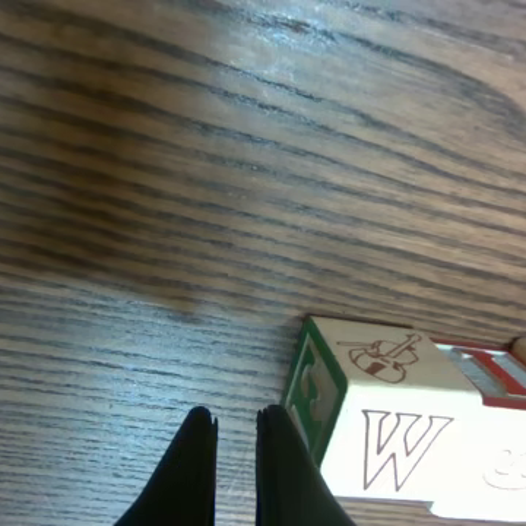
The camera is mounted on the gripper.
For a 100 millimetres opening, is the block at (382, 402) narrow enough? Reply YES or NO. YES.
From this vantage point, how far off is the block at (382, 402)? 9.3 centimetres.
